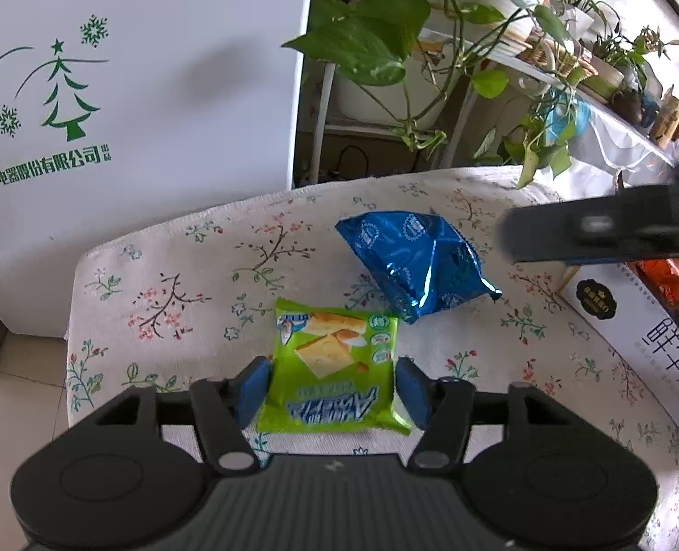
Which one's nearer, the spot at pixel x=184, y=149 or the blue foil snack bag at pixel x=413, y=266? The blue foil snack bag at pixel x=413, y=266
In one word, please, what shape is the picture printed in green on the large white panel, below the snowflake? tree
What distance is the rack at pixel x=321, y=127 from the camera at, in cm? 48.7 cm
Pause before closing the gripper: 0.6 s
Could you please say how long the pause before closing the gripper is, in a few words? 0.6 s
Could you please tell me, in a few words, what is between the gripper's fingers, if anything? a green snack packet
Is the gap between the camera and the green snack packet at pixel x=333, y=368 smaller than 20 cm? Answer yes or no. Yes
How far away does the floral tablecloth at pixel x=182, y=276 sit from the point where this was shot, in cm? 20.5 cm
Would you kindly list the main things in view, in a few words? two packets, patterned cloth, plants, white appliance, box
